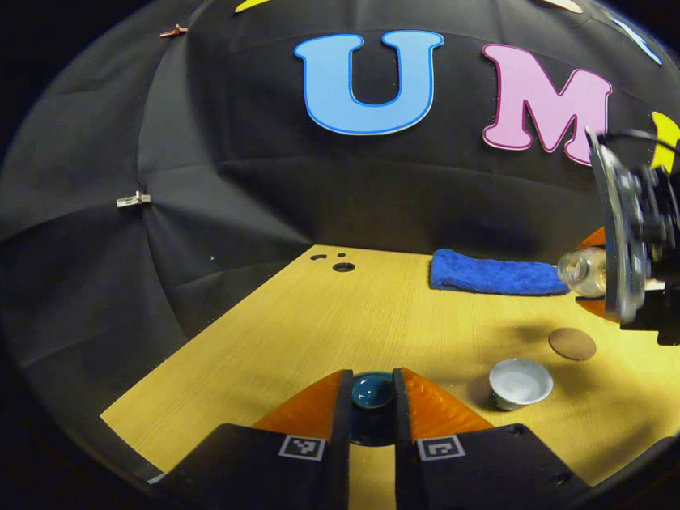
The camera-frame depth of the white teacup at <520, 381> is 21.9cm.
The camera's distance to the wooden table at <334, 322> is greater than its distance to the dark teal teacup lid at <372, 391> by 30.9cm.
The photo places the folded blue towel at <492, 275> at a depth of 51.6cm.
